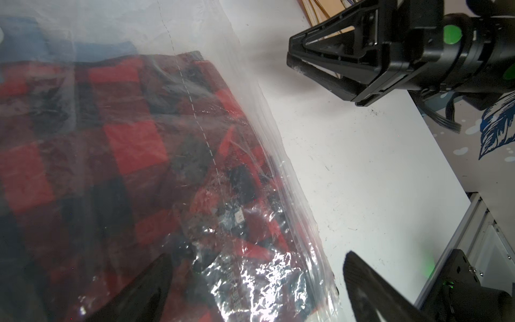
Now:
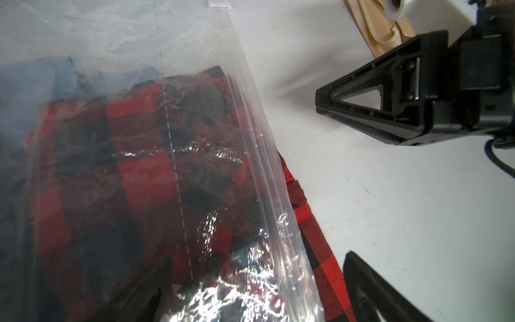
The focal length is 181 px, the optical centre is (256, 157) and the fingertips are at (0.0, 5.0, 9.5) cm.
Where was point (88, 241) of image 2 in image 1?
[76, 201]
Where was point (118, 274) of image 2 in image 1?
[110, 233]
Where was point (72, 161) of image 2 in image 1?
[48, 121]
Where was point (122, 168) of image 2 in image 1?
[108, 132]
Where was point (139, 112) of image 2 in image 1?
[124, 81]
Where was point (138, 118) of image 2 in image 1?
[123, 86]
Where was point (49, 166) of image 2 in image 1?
[21, 124]
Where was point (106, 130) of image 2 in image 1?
[87, 95]
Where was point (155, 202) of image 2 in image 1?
[146, 165]
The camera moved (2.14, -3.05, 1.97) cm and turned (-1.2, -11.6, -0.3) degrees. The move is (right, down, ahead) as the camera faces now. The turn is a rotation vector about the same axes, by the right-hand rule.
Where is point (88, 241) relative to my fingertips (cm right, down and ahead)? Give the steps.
In image 1: (76, 201)
Lens distortion: small
With the camera's turn undone = (76, 201) rotated by (1.2, 11.6, 0.3) degrees = (138, 190)
Parallax in y = 190 - 241 = -51 px
Pixels from centre = 190 - 157 = 33 px
Depth = (focal length * move down - pixels from centre * move ahead) / parallax = (181 * (-3.05) - 33 * 1.97) / (-51) = (-552.05 - 65.01) / (-51) = -617.06 / (-51) = 12.1 cm
Right of the camera: about -11.3 cm
Down from the camera: about 5.3 cm
From the fingertips = (right, down, depth) - fingertips = (-11.3, 5.3, 12.1) - (0.0, 5.0, 9.5) = (-11.3, 0.3, 2.6) cm
If I closed now, would that point be between the fingertips? no
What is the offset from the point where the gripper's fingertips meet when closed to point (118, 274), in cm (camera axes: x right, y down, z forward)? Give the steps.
In image 1: (110, 233)
Lens distortion: small
With the camera's turn undone = (110, 233) rotated by (1.2, 11.6, 0.3) degrees = (163, 219)
Parallax in y = 219 - 274 = -55 px
Pixels from centre = 219 - 157 = 62 px
Depth = (focal length * move down - pixels from centre * move ahead) / parallax = (181 * (-3.05) - 62 * 1.97) / (-55) = (-552.05 - 122.14) / (-55) = -674.19 / (-55) = 12.3 cm
Right of the camera: about -9.4 cm
Down from the camera: about 7.5 cm
From the fingertips = (right, down, depth) - fingertips = (-9.4, 7.5, 12.3) - (0.0, 5.0, 9.5) = (-9.4, 2.5, 2.8) cm
If I closed now, would that point be between the fingertips? no
